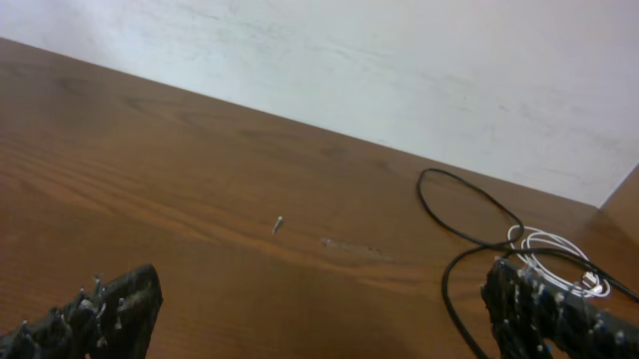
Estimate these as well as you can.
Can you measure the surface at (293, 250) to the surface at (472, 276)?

around 8 inches

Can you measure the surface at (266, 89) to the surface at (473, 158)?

around 16 inches

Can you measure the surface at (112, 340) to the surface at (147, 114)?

around 19 inches

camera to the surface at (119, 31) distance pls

around 22 inches

